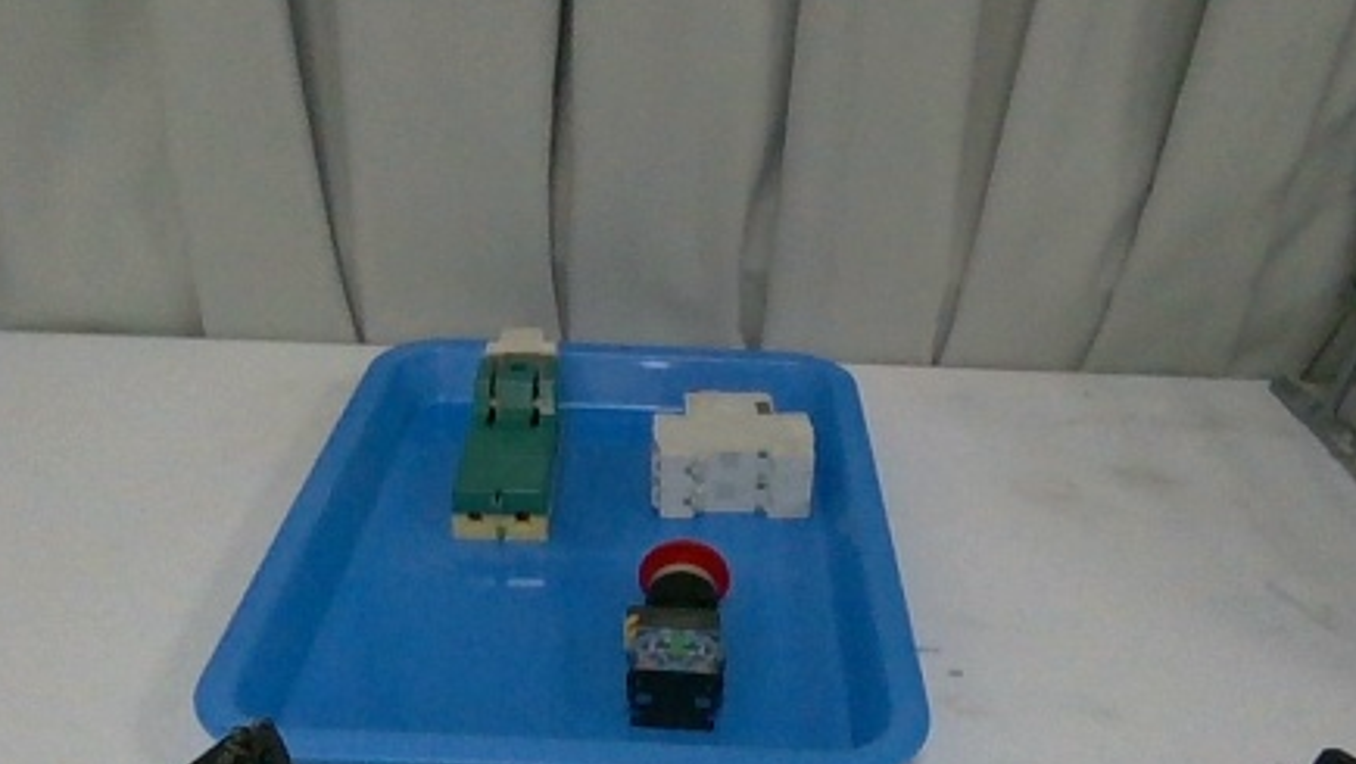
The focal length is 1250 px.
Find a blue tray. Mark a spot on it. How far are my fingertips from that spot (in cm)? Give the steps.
Where the fingertips would meet: pixel (772, 738), depth ≈ 10.2 cm
Blue tray: pixel (403, 647), depth ≈ 51.4 cm
Ahead = object depth - fingertip depth = 51.4 - 10.2 = 41.2 cm
Right of the fingertips ≈ -11.6 cm
Down from the fingertips ≈ 4.9 cm
Total distance = √(ahead² + right² + down²) = √(41.2² + (-11.6)² + 4.9²) = 43.1 cm
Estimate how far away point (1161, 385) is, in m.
0.74
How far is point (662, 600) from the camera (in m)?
0.49
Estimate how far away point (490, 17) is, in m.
0.63
